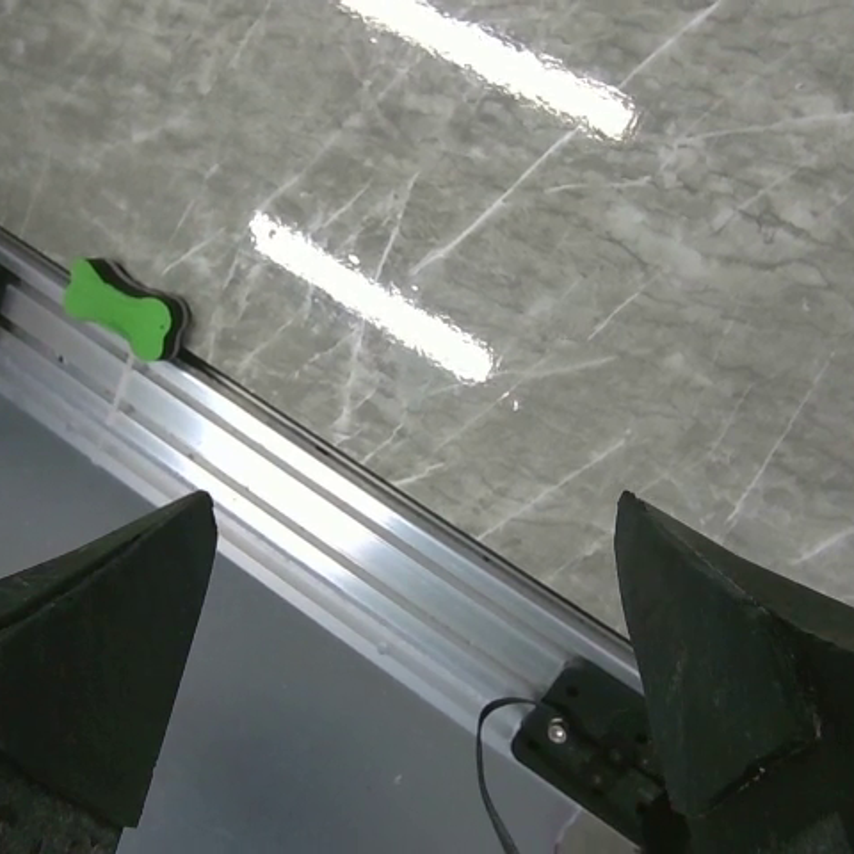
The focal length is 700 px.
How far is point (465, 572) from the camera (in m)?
0.37
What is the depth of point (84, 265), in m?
0.40
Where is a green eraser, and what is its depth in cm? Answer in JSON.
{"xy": [107, 298], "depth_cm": 39.4}
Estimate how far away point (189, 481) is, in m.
0.42
